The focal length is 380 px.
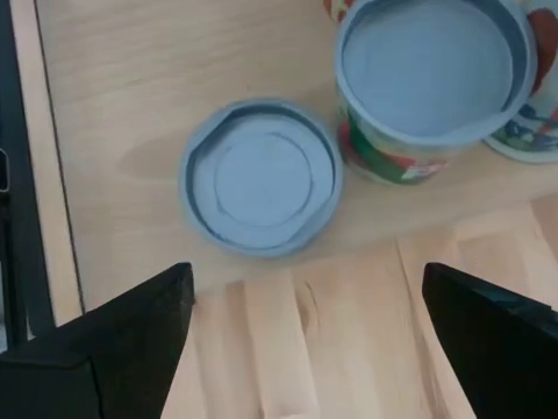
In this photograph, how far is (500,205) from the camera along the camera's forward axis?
170 mm

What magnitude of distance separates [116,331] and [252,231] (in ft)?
0.279

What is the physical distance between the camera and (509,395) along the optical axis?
7.4 cm

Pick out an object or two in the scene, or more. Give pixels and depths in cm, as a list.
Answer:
- red-labelled can [433, 70]: 12.8 cm

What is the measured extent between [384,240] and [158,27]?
0.529 feet

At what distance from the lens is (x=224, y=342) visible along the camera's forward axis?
1.028 ft

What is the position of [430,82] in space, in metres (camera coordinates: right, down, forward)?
(0.052, -0.043, 0.128)

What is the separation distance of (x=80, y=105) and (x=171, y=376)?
16.3 cm

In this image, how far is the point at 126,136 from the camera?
0.191 metres

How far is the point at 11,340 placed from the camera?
12.86 inches

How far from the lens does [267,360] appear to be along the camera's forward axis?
307 millimetres

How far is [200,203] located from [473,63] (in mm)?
111

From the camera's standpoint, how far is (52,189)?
0.188 meters

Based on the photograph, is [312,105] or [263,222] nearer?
[263,222]

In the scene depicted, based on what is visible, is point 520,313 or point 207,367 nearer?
point 520,313

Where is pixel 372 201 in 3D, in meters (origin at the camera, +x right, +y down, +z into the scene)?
(0.043, -0.004, 0.175)

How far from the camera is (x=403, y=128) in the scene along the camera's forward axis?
124mm

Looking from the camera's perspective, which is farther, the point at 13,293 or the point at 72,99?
the point at 13,293
